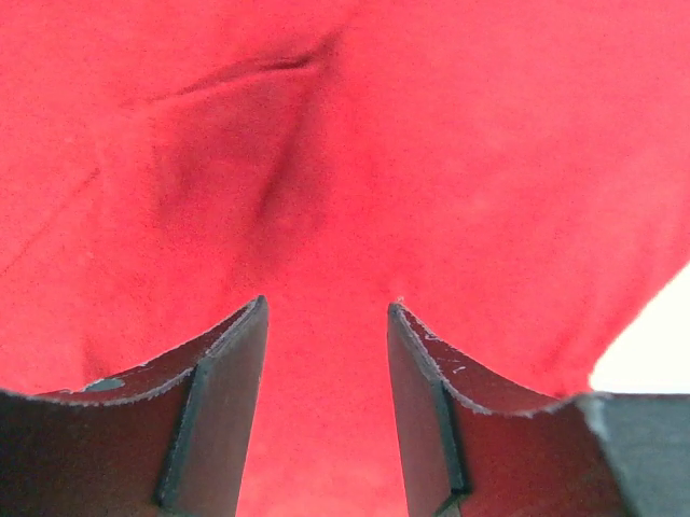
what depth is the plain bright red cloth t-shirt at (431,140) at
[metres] 0.210
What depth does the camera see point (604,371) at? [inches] 11.4
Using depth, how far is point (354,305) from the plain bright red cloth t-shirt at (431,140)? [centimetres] 9.4
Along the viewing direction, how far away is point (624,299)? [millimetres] 274
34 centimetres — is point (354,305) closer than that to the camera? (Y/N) Y
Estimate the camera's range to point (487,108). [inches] 8.3
